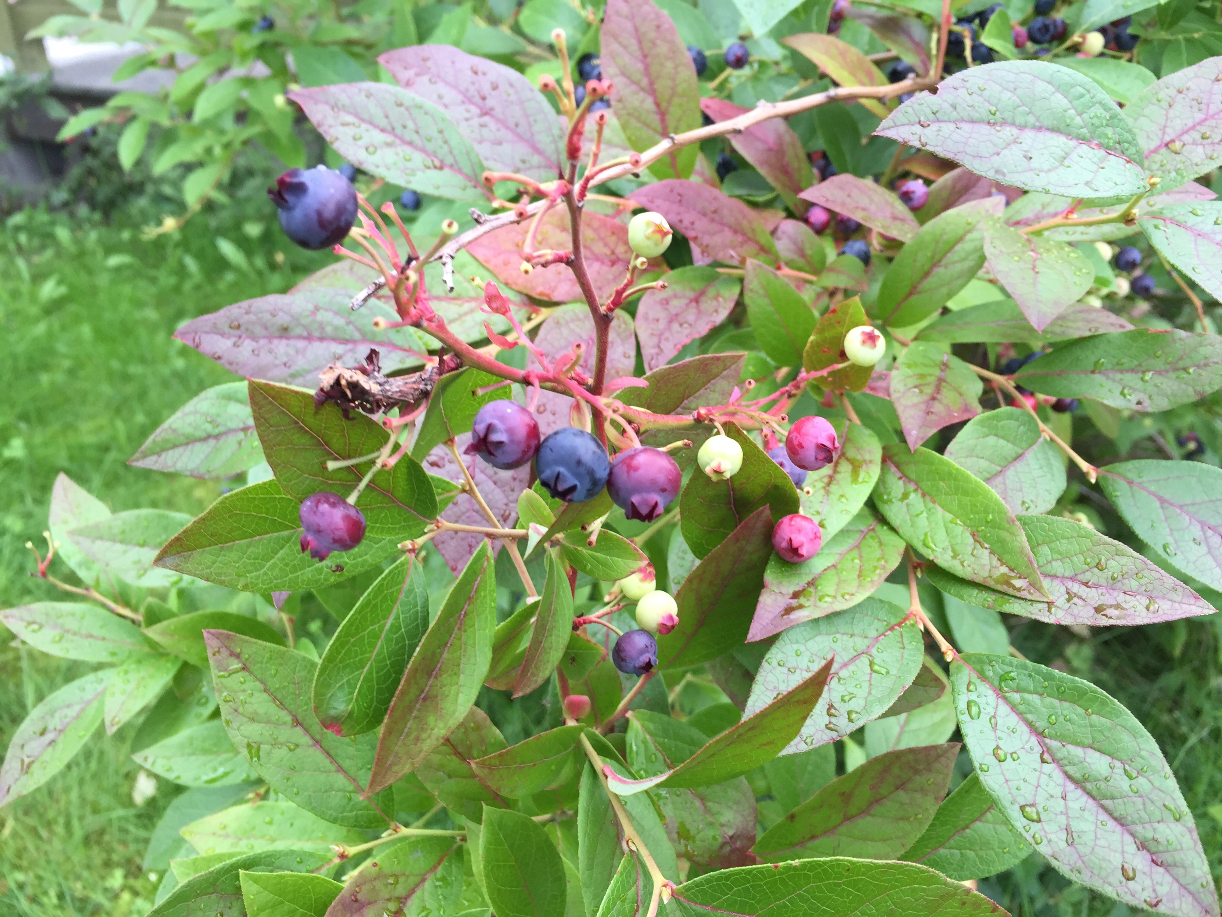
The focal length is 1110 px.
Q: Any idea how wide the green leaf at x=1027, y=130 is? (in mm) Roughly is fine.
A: 25 mm.
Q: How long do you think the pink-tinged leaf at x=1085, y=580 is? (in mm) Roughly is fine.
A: 55 mm.
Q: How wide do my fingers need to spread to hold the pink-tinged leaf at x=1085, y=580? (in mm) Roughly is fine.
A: 27 mm.
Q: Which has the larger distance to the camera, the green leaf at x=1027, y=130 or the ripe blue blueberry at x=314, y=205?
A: The green leaf.
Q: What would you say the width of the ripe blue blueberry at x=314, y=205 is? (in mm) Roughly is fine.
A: 15 mm.
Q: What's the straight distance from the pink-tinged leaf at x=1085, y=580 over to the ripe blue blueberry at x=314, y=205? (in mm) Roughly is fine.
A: 160 mm.
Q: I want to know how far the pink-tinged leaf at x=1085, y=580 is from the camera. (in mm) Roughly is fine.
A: 218 mm.
